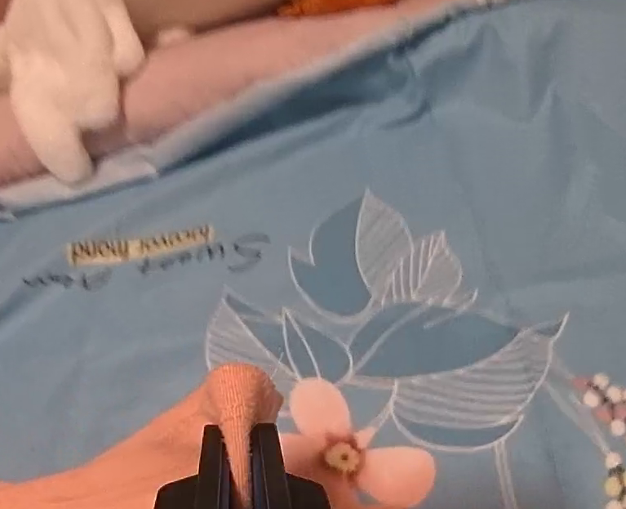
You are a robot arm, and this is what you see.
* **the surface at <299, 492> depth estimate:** 8.7 centimeters
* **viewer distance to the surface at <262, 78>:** 37.9 centimeters
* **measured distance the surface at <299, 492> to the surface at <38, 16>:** 53.3 centimeters
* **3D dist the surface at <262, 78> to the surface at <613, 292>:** 28.9 centimeters
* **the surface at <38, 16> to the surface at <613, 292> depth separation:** 20.1 centimeters
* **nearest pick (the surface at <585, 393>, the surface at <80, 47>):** the surface at <585, 393>
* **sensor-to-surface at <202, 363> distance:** 25.4 centimeters
